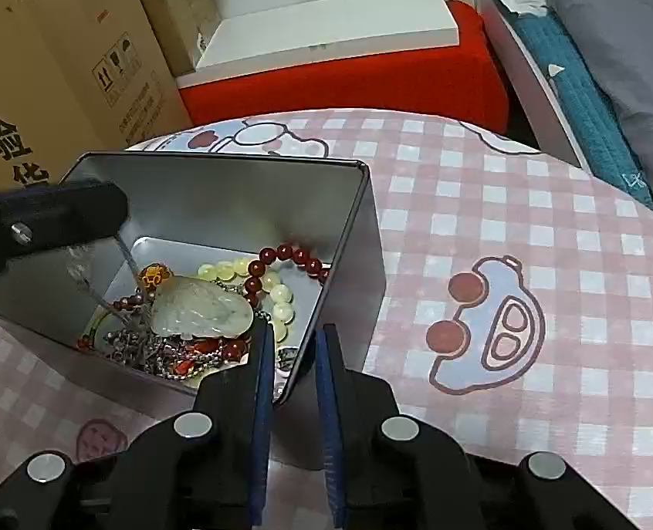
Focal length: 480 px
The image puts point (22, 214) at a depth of 11.0 centimetres.
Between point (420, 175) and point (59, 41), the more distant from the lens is point (59, 41).
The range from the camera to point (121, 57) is 77.9 centimetres.
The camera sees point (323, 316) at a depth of 13.3 centimetres.
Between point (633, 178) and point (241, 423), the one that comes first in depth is point (241, 423).
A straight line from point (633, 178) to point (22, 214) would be 68.7 centimetres long.
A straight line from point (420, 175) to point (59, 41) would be 66.3 centimetres long.
